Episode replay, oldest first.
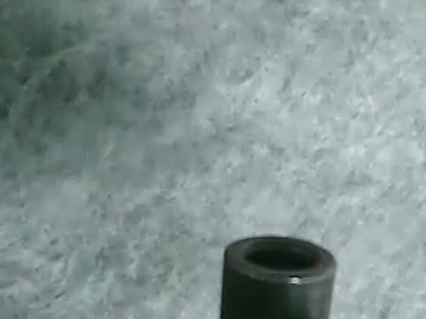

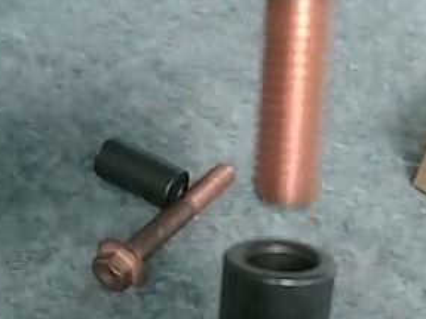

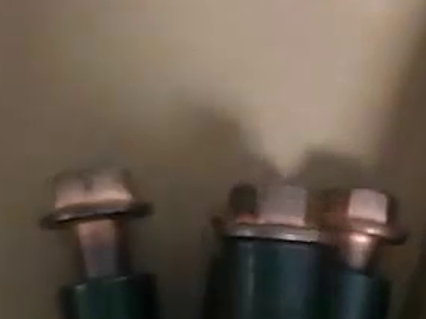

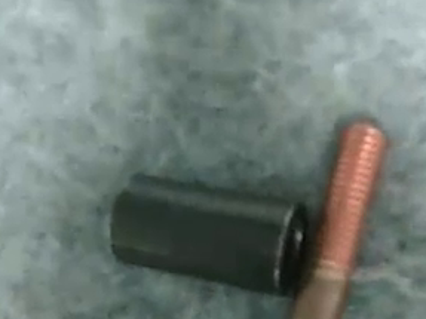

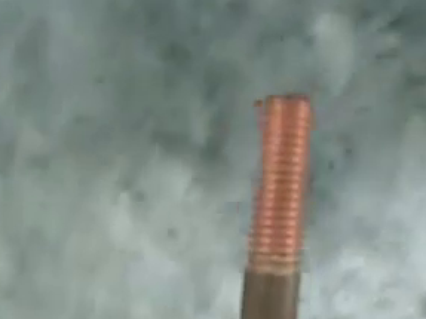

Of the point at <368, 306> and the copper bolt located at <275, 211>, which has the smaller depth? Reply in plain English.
The copper bolt located at <275, 211> sits closer.

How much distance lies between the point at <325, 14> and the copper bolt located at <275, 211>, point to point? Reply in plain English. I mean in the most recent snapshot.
About 4.4 cm.

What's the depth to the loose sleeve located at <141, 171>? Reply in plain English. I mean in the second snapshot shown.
It's roughly 26.8 cm from the lens.

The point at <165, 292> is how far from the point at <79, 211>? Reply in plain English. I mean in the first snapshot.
About 3.8 cm.

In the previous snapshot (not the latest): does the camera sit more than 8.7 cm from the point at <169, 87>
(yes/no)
Yes

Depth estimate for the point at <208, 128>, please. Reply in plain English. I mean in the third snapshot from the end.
It's roughly 15.0 cm from the lens.

